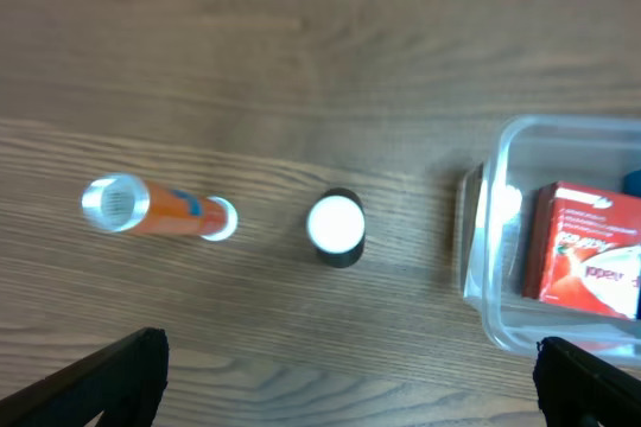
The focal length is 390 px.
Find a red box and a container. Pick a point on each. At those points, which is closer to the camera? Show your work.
Red box: at (590, 233), depth: about 27.3 cm
Container: at (500, 184), depth: about 21.4 cm
Compare the depths: 21.4 < 27.3
Closer: container
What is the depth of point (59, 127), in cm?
32.1
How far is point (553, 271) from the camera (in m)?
0.27
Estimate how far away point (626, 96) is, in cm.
31.6
